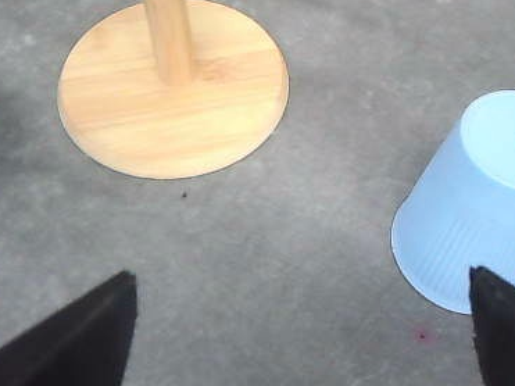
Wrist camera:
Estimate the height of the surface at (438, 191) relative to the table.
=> About 7.2 centimetres
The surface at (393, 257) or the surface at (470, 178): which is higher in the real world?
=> The surface at (470, 178)
